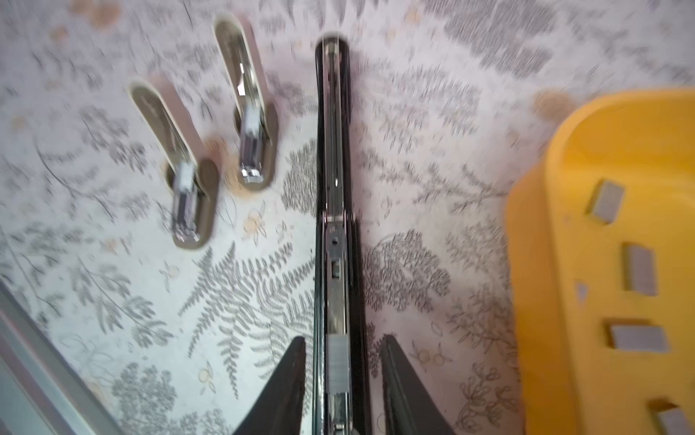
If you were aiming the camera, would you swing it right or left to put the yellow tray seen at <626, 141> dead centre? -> right
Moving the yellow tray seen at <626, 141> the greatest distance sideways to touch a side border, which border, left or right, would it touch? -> left
